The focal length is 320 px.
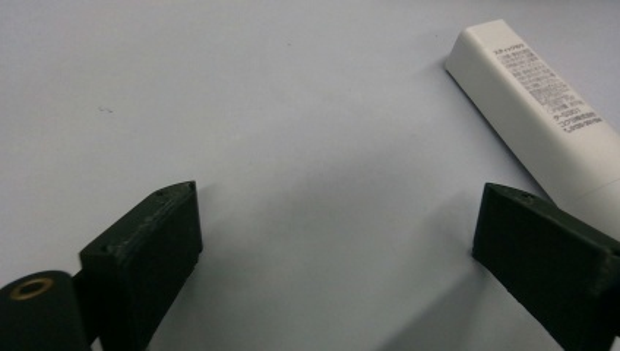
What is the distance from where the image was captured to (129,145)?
0.389 feet

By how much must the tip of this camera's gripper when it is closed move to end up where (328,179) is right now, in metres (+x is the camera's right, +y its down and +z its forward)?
(-0.003, -0.006, 0.000)

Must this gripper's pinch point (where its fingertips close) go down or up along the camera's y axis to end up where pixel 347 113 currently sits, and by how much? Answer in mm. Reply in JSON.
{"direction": "up", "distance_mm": 32}

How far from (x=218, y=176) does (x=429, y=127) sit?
8.1cm

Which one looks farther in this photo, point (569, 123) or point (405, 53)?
point (405, 53)

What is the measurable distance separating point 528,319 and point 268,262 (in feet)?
0.260

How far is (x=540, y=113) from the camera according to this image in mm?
100

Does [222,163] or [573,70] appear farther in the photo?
[573,70]

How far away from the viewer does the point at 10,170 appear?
0.114m

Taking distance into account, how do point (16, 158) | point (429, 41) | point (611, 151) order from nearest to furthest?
point (611, 151), point (16, 158), point (429, 41)

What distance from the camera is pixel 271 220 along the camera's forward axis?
0.349 ft

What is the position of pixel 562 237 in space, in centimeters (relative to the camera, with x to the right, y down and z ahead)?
(5.1, 1.2, 6.4)

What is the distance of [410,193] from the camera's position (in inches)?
4.35

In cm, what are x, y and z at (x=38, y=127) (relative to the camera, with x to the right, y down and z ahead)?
(-10.5, -1.9, 12.2)

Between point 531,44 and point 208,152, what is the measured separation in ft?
0.491

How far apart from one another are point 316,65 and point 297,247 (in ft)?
0.259

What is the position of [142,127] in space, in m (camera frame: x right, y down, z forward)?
(-0.065, -0.019, 0.122)

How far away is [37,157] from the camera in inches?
4.57

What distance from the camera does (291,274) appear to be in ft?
0.324

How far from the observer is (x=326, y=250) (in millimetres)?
102

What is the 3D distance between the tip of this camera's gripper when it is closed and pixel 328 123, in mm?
30

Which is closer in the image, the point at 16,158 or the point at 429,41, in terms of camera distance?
the point at 16,158

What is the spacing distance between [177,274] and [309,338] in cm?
4.2

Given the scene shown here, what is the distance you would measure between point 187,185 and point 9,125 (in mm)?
96

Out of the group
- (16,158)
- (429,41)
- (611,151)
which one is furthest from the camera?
(429,41)

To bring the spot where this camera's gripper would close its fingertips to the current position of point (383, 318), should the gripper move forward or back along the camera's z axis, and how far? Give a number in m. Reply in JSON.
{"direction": "back", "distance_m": 0.020}

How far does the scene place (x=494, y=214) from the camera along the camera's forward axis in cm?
8.1
